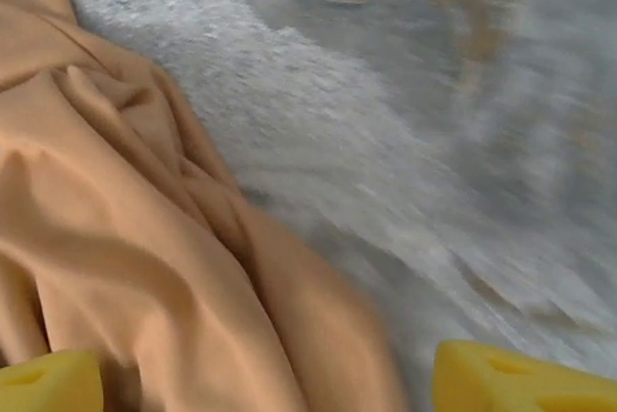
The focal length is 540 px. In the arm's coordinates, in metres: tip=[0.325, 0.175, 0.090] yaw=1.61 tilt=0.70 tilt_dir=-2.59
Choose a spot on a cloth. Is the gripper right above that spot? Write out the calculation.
Cloth: pixel (26, 194)
Where the gripper would land: (336, 331)
Gap right in the picture ≈ -0.085 m
Gap up in the picture ≈ 0.037 m
Picture right, in the arm's axes = (cos(yaw), sin(yaw)) = (cos(1.61), sin(1.61)) = (-0.039, 0.999)
Picture up, in the arm's axes = (-sin(yaw), cos(yaw)) = (-0.999, -0.039)
Move = gap right * picture right + gap up * picture up = -0.085 * (-0.039, 0.999) + 0.037 * (-0.999, -0.039) = (-0.034, -0.086) m
New position = tip + move = (0.325, 0.175) + (-0.034, -0.086) = (0.291, 0.089) m
Distance to move = sqrt((-0.034)^2 + (-0.086)^2) = 0.092 m
Lined up (within 0.02 m)? 0.092 >= 0.02, so no
